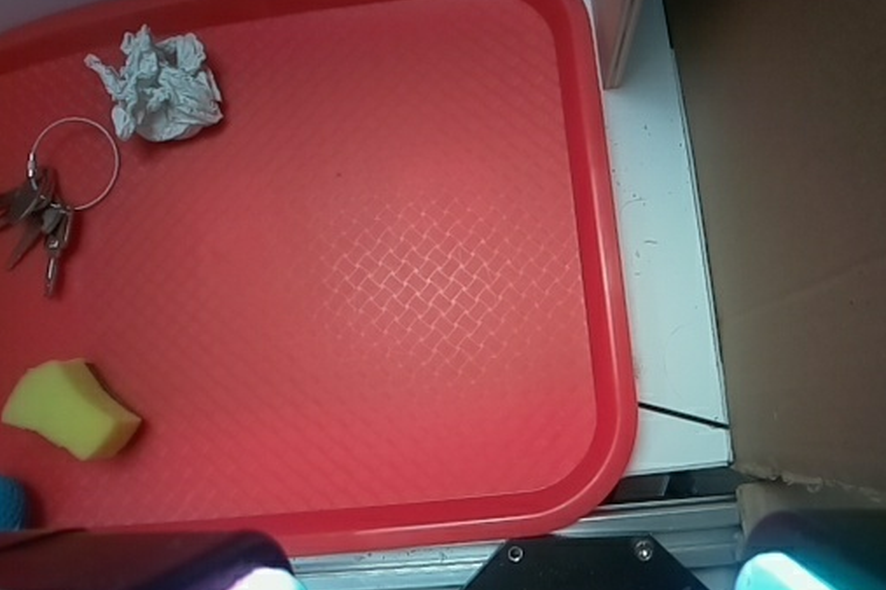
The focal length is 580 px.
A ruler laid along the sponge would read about 6.3 centimetres.
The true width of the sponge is 4.4 centimetres.
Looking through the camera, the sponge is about 28.3 centimetres away.
